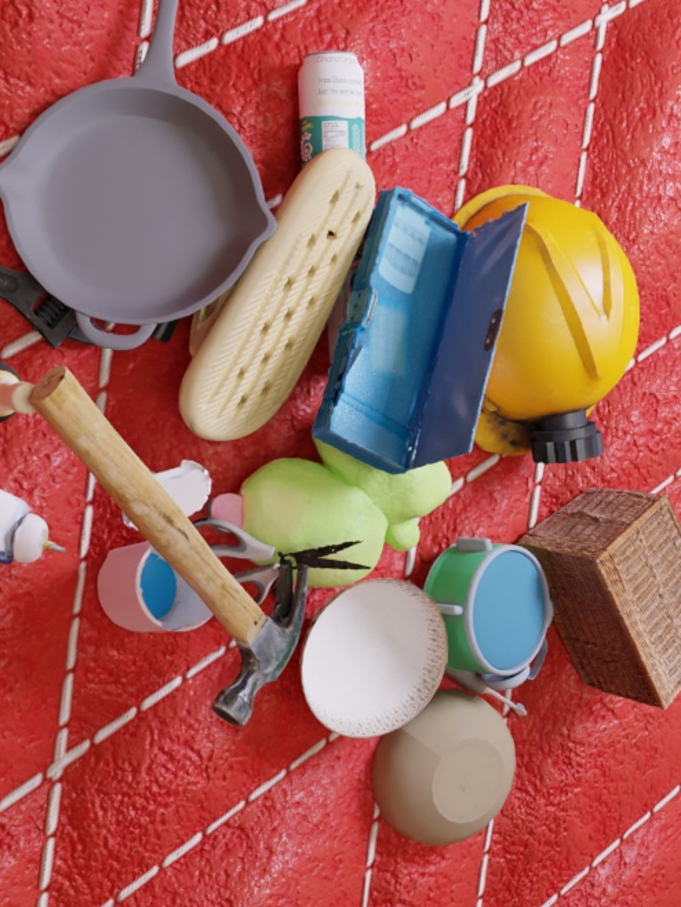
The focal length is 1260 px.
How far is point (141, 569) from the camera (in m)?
0.949
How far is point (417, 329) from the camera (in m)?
0.963
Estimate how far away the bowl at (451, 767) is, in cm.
120.3
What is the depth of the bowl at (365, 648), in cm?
112.7
